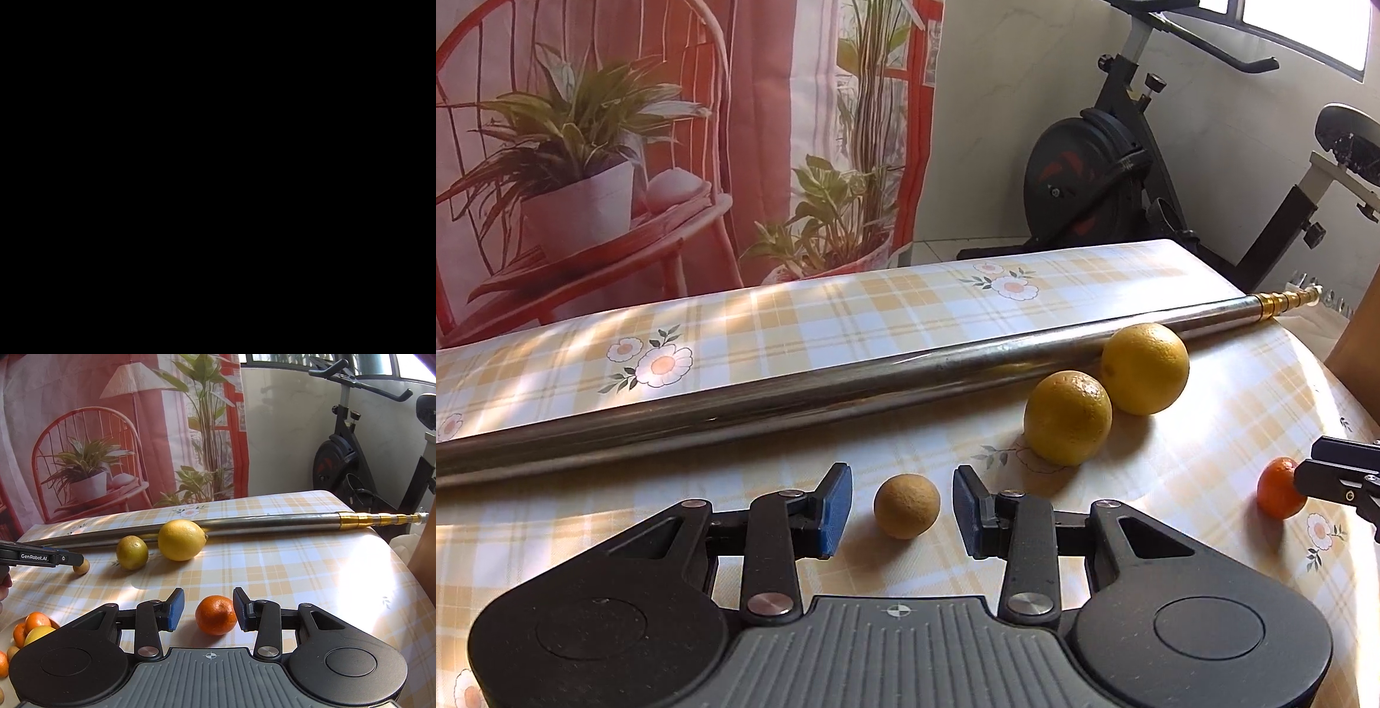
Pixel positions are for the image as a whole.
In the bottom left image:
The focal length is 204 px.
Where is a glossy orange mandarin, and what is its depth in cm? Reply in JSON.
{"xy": [216, 614], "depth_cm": 16.9}
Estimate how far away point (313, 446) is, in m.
1.117
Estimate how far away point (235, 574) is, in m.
0.246
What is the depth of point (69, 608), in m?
0.221
